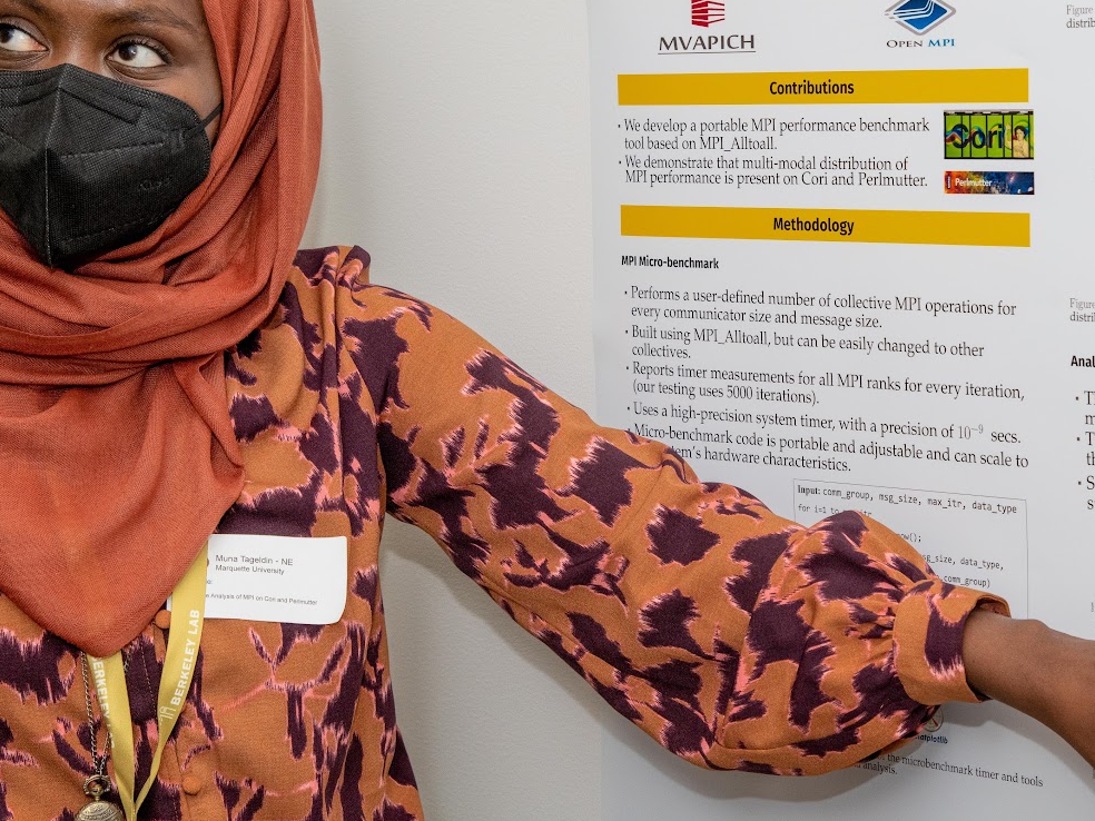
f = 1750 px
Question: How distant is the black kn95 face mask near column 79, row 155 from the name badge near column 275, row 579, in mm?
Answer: 236

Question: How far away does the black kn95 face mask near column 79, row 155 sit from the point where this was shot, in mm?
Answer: 868

